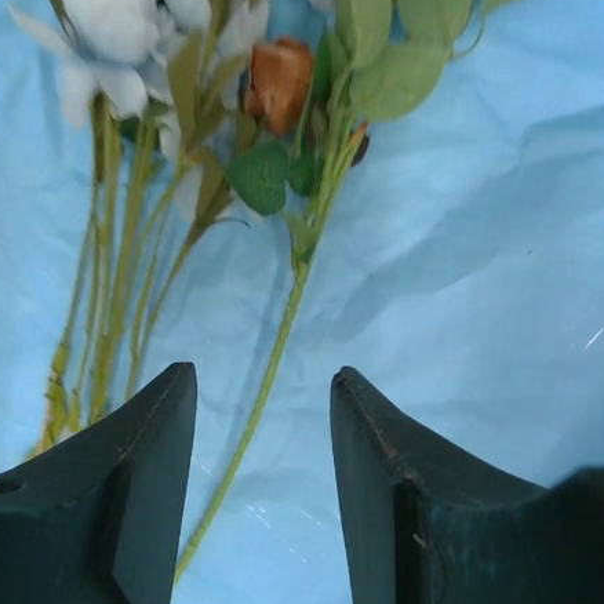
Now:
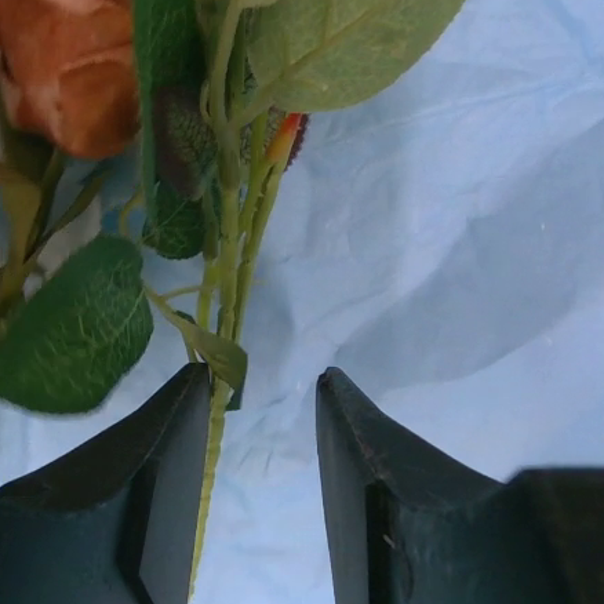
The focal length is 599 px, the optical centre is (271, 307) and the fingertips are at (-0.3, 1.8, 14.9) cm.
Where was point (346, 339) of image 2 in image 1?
[375, 270]
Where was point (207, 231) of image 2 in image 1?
[315, 180]
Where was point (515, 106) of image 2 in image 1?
[470, 156]
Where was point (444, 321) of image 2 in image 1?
[427, 263]
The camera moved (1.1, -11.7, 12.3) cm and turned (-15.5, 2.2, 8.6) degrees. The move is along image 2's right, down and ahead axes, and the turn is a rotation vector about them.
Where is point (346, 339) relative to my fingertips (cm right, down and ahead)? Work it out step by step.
Match in image 1: (375, 270)
Lens distortion: small
Corrected for the turn = (375, 270) rotated by (15.5, -2.2, -8.6) degrees = (337, 87)
Parallax in y = 87 - 339 = -252 px
Pixels from centre = 87 - 307 = -220 px
Depth = (focal length × move down - pixels from centre × move ahead) / parallax = (599 × (-11.7) - (-220) × 12.3) / (-252) = (-7008.3 - (-2706)) / (-252) = -4302.3 / (-252) = 17.1 cm
Right of the camera = (x - centre x) × depth / focal length = (346 - 271) × 17.1 / 599 = 2.1 cm
Down from the camera = (y - centre y) × depth / focal length = (339 - 307) × 17.1 / 599 = 0.9 cm
From the fingertips = (right, down, depth) - fingertips = (2.1, 0.9, 17.1) - (-0.3, 1.8, 14.9) = (2.4, -0.9, 2.2) cm
Would closing now pinch that exact spot? no
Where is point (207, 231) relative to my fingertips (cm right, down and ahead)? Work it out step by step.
Match in image 1: (315, 180)
Lens distortion: small
Corrected for the turn = (315, 180) rotated by (15.5, -2.2, -8.6) degrees = (261, -8)
Parallax in y = -8 - 231 = -239 px
Pixels from centre = -8 - 307 = -315 px
Depth = (focal length × move down - pixels from centre × move ahead) / parallax = (599 × (-11.7) - (-315) × 12.3) / (-239) = (-7008.3 - (-3874.5)) / (-239) = -3133.8 / (-239) = 13.1 cm
Right of the camera = (x - centre x) × depth / focal length = (207 - 271) × 13.1 / 599 = -1.4 cm
Down from the camera = (y - centre y) × depth / focal length = (231 - 307) × 13.1 / 599 = -1.7 cm
From the fingertips = (right, down, depth) - fingertips = (-1.4, -1.7, 13.1) - (-0.3, 1.8, 14.9) = (-1.1, -3.5, -1.8) cm
Would closing now pinch that exact spot? no
